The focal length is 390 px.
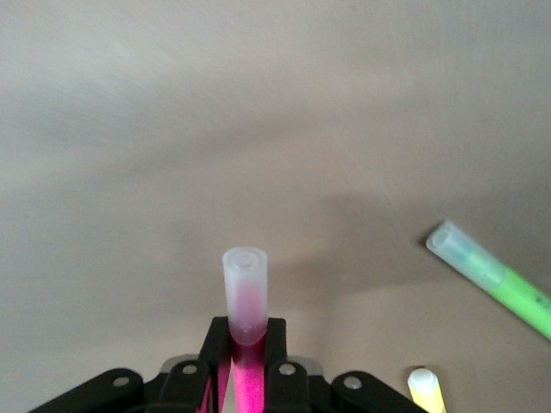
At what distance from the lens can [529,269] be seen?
0.632 feet

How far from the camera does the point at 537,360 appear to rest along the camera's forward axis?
0.699 ft

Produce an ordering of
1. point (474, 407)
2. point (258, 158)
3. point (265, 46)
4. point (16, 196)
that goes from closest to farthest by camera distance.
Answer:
1. point (265, 46)
2. point (258, 158)
3. point (16, 196)
4. point (474, 407)

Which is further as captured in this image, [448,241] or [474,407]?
[474,407]

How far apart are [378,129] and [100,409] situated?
14.7 centimetres

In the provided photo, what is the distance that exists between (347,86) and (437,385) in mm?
175

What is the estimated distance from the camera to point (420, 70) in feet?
0.534

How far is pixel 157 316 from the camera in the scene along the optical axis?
0.762ft

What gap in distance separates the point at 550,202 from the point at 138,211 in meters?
0.202

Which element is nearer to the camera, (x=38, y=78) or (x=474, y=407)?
(x=38, y=78)

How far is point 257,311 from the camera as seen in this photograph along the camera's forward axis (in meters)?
0.148

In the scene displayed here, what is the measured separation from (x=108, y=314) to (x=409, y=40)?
22.2 centimetres

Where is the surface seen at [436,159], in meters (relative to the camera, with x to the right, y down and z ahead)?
(0.073, -0.021, 0.177)

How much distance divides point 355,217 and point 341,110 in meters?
0.053

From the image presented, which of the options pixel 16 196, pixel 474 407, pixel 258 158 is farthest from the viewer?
pixel 474 407

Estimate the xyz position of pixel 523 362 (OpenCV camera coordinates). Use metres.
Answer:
(0.138, 0.087, 0.215)

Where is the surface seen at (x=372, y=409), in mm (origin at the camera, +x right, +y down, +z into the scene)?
(25, 52, 98)

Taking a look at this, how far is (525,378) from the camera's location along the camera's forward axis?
0.219 meters

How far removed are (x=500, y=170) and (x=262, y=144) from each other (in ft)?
0.357

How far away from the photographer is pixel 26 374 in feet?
0.877

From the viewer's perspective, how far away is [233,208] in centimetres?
19.8

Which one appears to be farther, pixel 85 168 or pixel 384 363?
pixel 384 363

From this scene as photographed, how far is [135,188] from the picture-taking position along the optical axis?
20.0 cm
